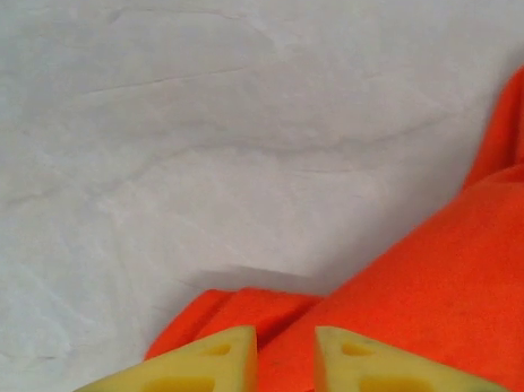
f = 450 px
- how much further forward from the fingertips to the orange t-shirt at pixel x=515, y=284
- 9.7 centimeters.
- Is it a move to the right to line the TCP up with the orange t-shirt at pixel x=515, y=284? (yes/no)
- Yes.
